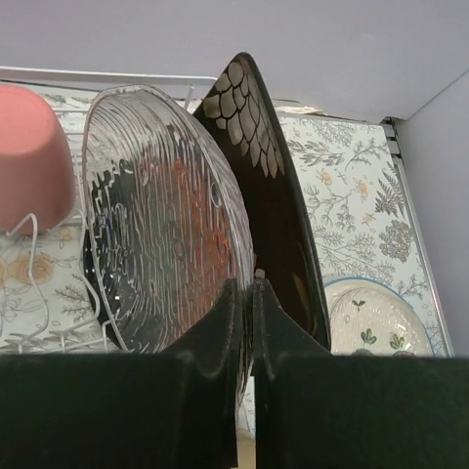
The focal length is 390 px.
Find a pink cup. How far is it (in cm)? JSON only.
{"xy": [14, 151], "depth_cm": 23.5}
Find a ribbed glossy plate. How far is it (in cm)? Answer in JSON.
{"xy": [159, 214], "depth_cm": 19.5}
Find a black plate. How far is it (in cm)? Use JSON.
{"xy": [267, 186], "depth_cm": 24.5}
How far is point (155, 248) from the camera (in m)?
0.203
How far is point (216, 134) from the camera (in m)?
0.284
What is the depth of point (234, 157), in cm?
27.5
